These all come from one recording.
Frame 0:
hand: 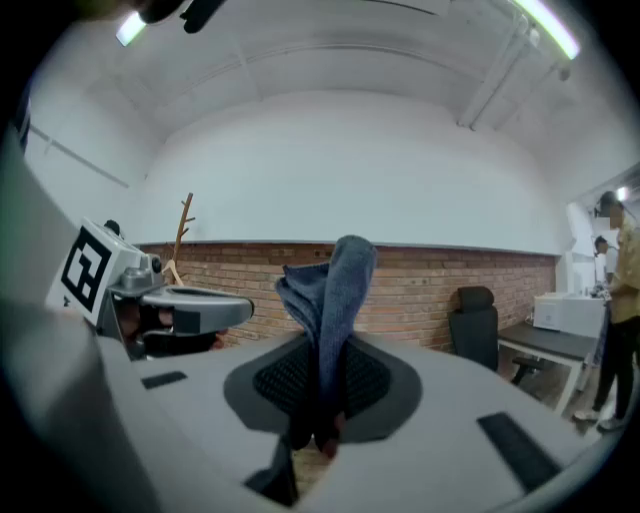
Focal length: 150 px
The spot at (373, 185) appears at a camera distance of 87.5 cm.
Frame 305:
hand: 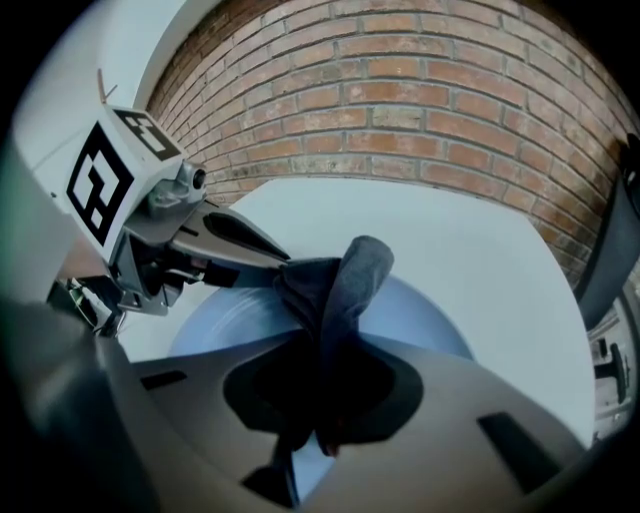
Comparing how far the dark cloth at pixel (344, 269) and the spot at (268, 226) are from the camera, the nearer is the dark cloth at pixel (344, 269).
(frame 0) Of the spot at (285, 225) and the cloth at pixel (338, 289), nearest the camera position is the cloth at pixel (338, 289).
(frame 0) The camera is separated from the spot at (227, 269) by 101.9 cm.
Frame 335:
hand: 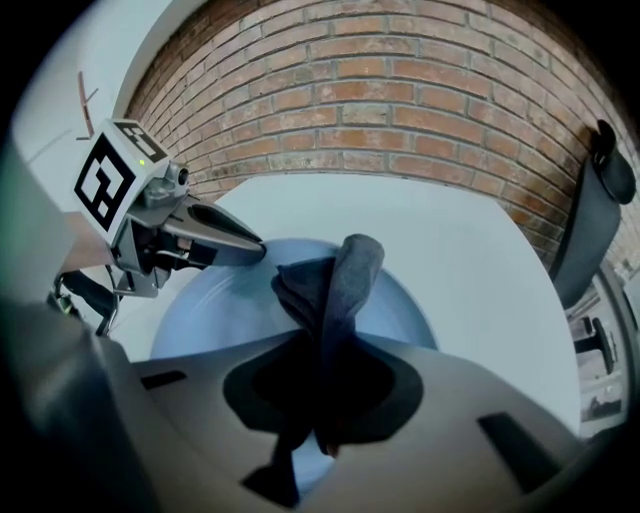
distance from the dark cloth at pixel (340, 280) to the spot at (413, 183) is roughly 38.4 cm
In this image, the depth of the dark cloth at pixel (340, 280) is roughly 9.6 cm.
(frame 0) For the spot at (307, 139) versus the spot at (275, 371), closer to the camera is the spot at (275, 371).
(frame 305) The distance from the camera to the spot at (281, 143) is 38.7 cm.
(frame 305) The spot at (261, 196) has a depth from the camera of 39.1 cm.
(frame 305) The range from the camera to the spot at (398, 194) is 30.1 cm.
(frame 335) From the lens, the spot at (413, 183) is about 33.6 cm away.
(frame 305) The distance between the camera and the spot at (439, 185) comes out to 30.3 cm.
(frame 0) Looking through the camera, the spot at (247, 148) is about 101.0 cm away.
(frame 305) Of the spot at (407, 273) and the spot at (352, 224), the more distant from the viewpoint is the spot at (352, 224).
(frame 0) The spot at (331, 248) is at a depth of 97.8 cm.
